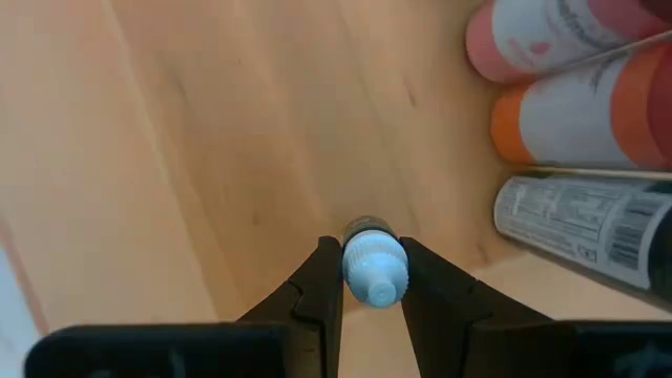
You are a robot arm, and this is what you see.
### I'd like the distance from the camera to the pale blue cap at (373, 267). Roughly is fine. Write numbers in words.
eight centimetres

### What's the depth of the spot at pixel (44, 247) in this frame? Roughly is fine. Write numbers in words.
thirteen centimetres

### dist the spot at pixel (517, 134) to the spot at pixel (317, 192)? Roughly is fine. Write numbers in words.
eight centimetres

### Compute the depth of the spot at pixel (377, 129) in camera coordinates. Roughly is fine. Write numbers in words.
fourteen centimetres

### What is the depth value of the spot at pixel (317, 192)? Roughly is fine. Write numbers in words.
fourteen centimetres

